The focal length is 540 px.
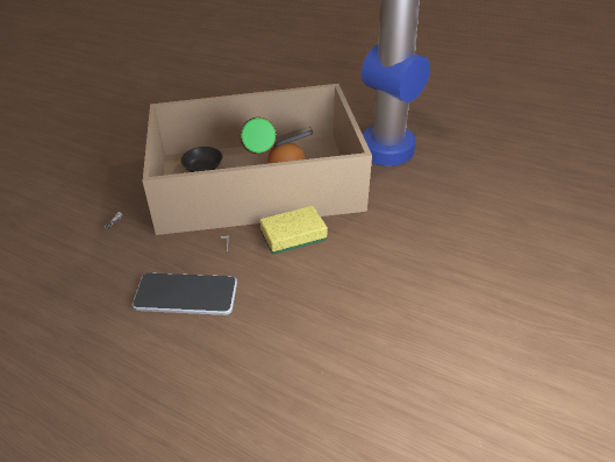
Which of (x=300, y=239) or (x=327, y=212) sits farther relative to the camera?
(x=327, y=212)

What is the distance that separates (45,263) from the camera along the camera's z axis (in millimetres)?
892

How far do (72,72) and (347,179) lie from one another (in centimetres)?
94.2

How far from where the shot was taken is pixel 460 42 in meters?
1.518

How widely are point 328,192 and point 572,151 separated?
51.6 centimetres

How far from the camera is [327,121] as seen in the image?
1.147 metres

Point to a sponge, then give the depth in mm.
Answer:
(293, 229), 913 mm

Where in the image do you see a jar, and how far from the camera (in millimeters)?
(258,135), 921 millimeters

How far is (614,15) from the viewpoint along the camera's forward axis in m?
1.621

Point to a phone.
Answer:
(185, 293)

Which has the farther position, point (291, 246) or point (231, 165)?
point (231, 165)

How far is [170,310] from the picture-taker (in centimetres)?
81.1

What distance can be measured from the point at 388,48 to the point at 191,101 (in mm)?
388

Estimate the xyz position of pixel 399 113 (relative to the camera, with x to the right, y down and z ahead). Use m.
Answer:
(0.170, -0.220, 1.042)

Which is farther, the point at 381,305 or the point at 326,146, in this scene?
the point at 326,146

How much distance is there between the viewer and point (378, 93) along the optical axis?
40.61 inches

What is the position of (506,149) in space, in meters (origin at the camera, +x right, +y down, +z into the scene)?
(0.392, -0.162, 1.135)

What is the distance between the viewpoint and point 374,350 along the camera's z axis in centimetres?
77.1

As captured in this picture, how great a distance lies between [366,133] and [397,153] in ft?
0.281

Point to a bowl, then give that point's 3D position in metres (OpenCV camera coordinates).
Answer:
(201, 158), at (-0.219, -0.149, 1.108)

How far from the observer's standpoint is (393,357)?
0.763m
